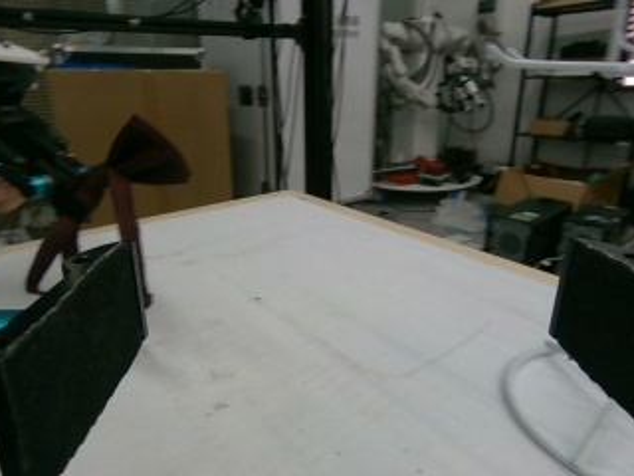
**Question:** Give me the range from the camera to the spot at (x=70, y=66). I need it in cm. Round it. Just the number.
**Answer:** 189

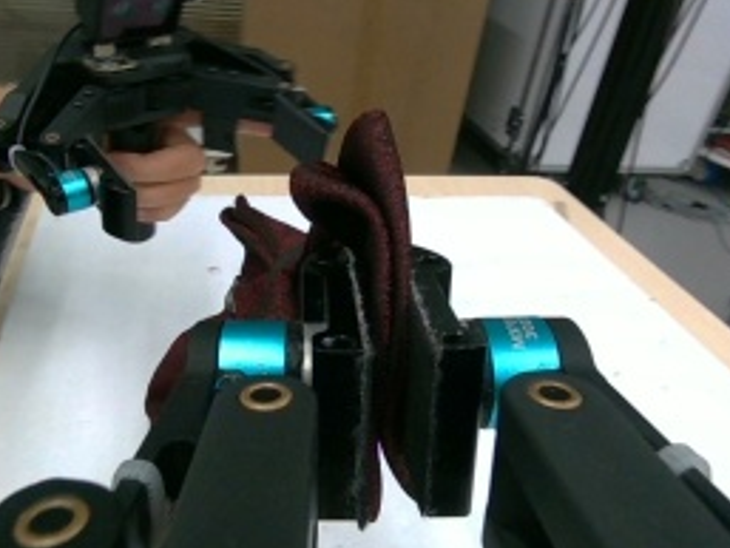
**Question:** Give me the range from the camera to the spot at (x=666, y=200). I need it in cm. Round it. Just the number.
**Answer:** 254

